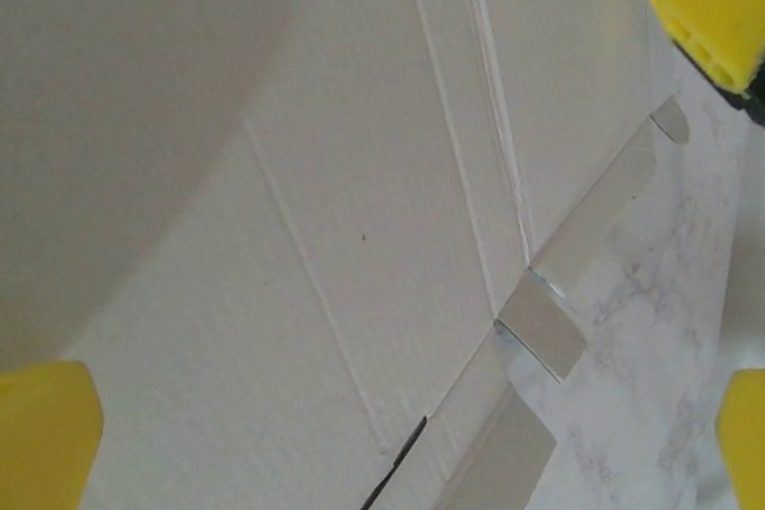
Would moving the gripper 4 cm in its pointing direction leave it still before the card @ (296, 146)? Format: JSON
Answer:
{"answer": true}
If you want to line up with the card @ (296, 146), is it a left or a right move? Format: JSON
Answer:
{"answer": "left"}
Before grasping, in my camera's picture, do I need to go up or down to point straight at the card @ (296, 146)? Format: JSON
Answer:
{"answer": "up"}
